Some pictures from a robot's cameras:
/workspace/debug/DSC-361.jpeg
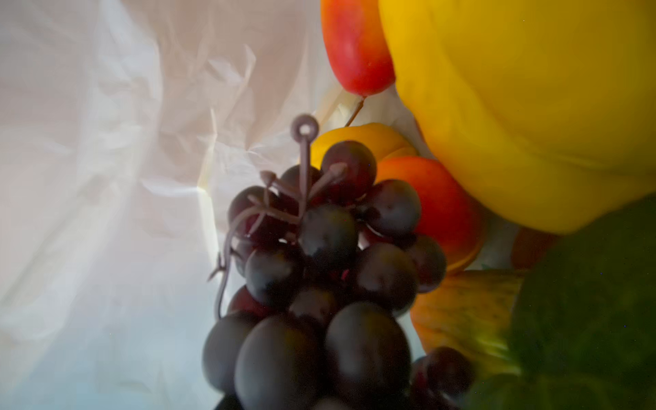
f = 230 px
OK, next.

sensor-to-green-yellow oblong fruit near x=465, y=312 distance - 9.4 centimeters
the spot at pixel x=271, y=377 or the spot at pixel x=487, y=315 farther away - The spot at pixel x=487, y=315
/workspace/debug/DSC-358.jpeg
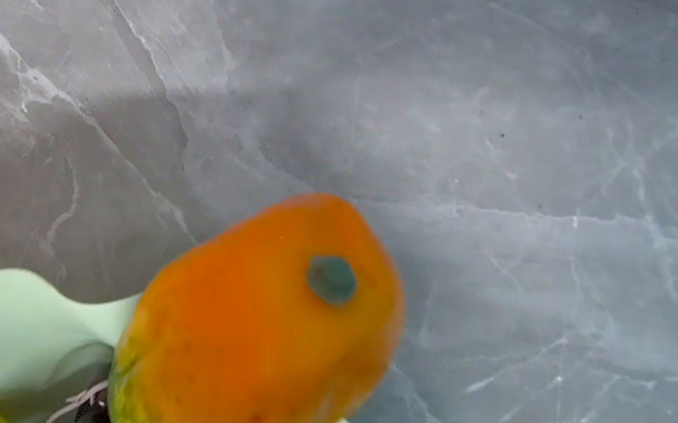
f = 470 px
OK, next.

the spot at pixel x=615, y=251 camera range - 19.9 centimeters
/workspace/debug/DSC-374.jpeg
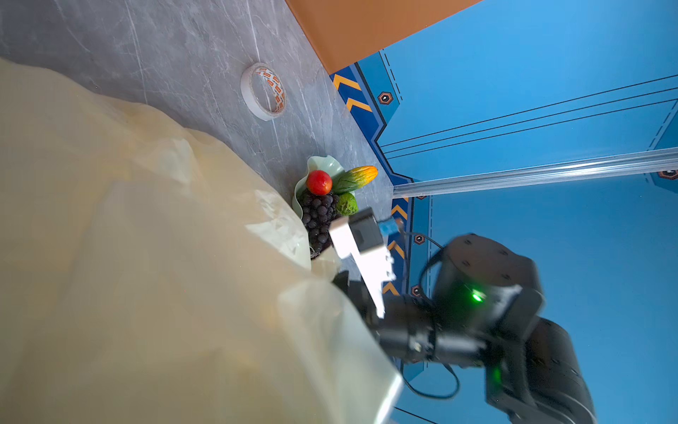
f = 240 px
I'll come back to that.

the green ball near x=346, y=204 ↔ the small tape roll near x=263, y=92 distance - 27.8 centimeters
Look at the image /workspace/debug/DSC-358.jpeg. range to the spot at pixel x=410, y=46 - 18.6 centimeters
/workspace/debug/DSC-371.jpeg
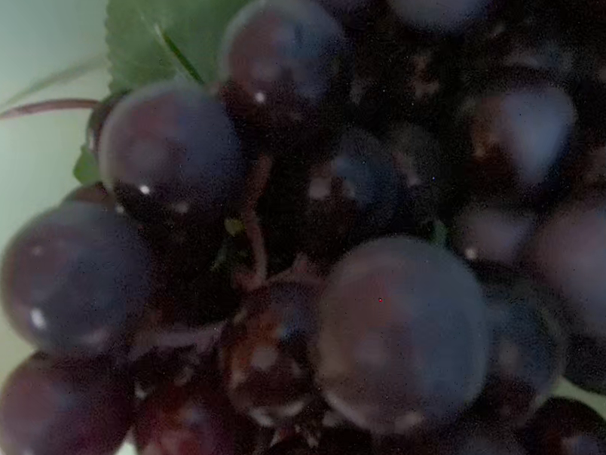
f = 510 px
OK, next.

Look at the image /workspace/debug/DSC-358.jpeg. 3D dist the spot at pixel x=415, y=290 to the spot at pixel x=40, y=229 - 16.0 centimeters
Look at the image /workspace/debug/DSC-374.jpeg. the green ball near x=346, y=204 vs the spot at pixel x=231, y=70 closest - The spot at pixel x=231, y=70
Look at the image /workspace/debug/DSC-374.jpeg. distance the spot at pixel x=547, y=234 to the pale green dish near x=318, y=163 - 77.5 centimeters
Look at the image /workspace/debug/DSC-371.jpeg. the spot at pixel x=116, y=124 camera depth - 6.9 centimeters
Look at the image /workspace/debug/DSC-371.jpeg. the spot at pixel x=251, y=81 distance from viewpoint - 6.9 centimeters
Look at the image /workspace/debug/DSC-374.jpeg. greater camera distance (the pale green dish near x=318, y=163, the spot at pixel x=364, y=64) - The spot at pixel x=364, y=64
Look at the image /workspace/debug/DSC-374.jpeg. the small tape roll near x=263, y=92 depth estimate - 47.3 centimeters
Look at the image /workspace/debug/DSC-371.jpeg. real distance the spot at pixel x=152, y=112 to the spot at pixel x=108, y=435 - 4.2 centimeters
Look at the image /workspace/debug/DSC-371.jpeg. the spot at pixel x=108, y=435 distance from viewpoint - 7.2 centimeters
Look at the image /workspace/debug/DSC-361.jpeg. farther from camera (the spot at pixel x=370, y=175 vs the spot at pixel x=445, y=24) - The spot at pixel x=370, y=175
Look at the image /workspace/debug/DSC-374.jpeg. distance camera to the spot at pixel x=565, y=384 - 18.8 centimeters
